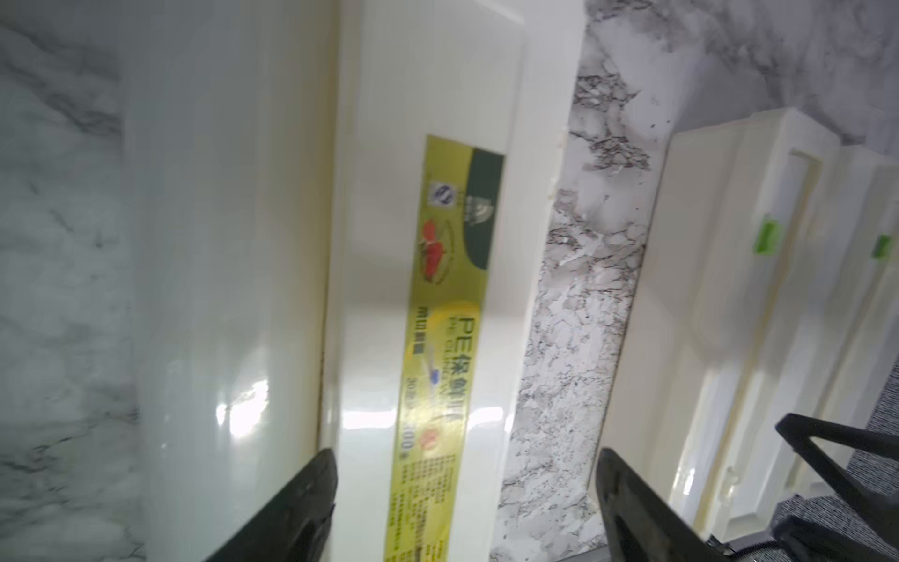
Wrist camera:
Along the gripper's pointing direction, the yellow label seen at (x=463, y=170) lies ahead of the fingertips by 2.0 in.
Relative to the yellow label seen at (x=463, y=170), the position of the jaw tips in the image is lower.
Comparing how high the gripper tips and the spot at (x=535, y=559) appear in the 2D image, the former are higher.
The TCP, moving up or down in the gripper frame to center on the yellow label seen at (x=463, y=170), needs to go 2.9 in up.
